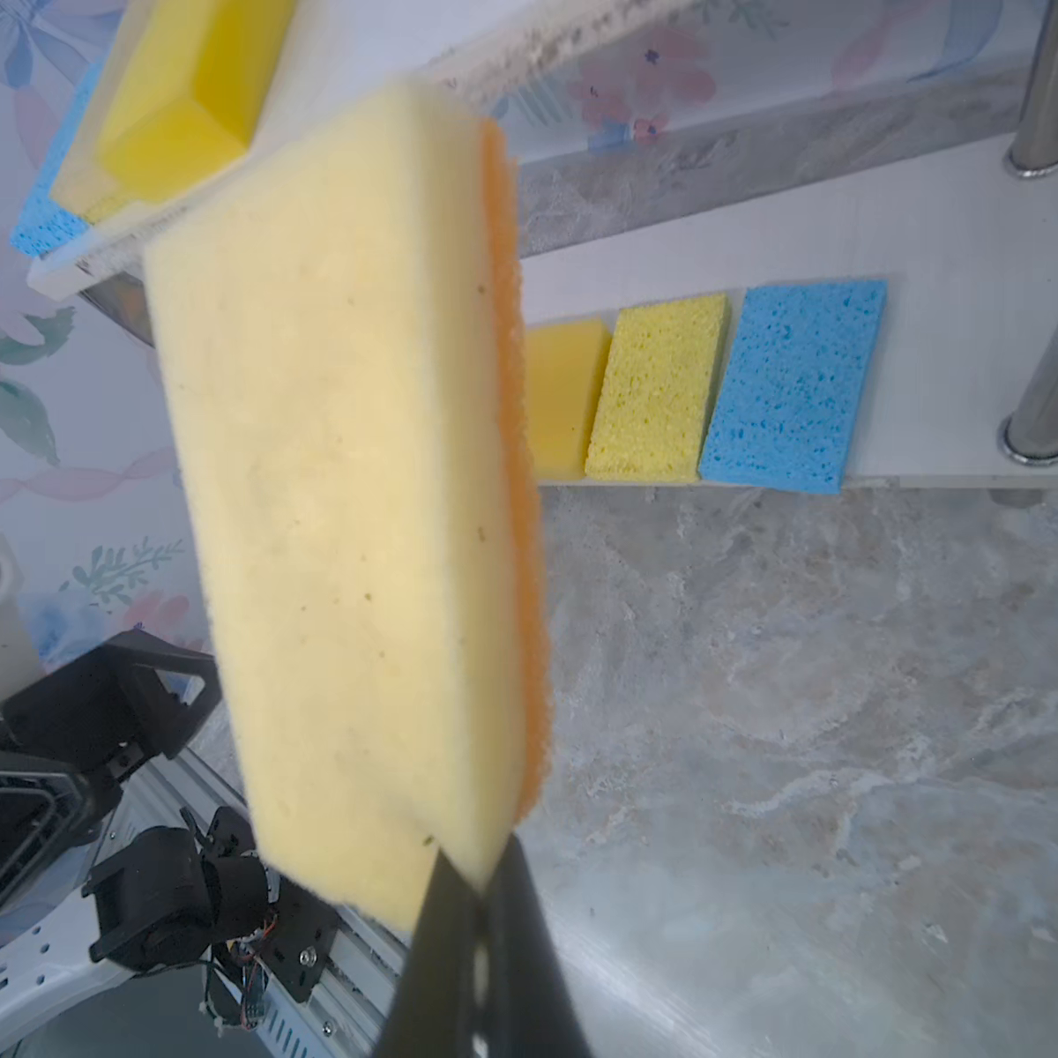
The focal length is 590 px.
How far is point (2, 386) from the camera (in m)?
0.59
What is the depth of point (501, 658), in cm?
8.1
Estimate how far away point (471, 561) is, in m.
0.08
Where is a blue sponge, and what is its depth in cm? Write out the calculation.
Location: (781, 428)
Opposite edges: (767, 487), (816, 284)
Size in the image = sqrt((816 - 767)**2 + (487 - 284)**2) = 209 px
Real size ~ 12.2 cm
Depth = focal length * real size / size in the image = 590 * 12.2 / 209 = 34.4 cm
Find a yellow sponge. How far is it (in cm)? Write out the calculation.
Location: (651, 413)
Opposite edges: (639, 480), (672, 302)
Size in the image = sqrt((672 - 639)**2 + (480 - 302)**2) = 181 px
Real size ~ 12.3 cm
Depth = focal length * real size / size in the image = 590 * 12.3 / 181 = 40.1 cm
